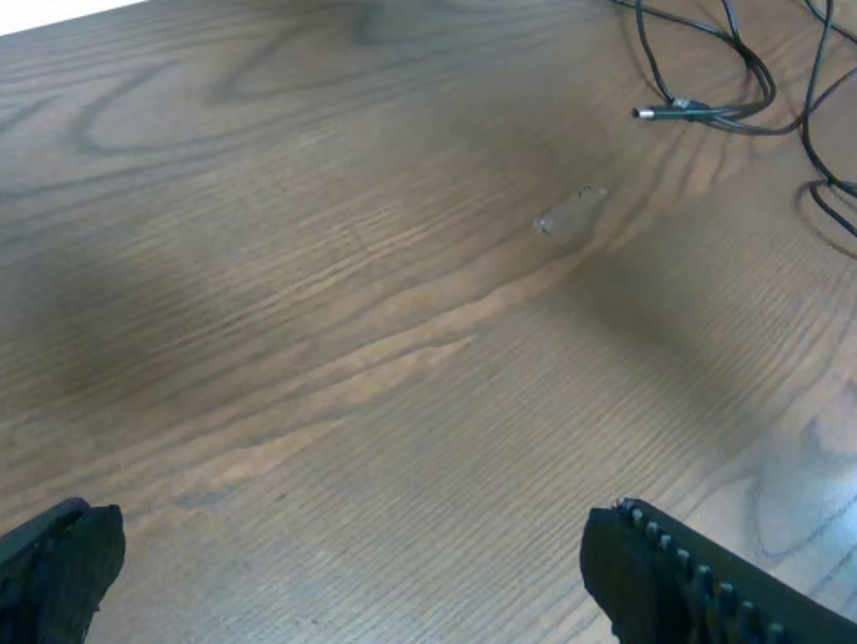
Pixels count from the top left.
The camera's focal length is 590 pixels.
With respect to the gripper tips, the lateral displacement of the small pale fleck located at (x=568, y=214) is 16.3 centimeters to the right.
The remaining forward travel before the fingers are even with the small pale fleck located at (x=568, y=214) is 37.4 centimeters.
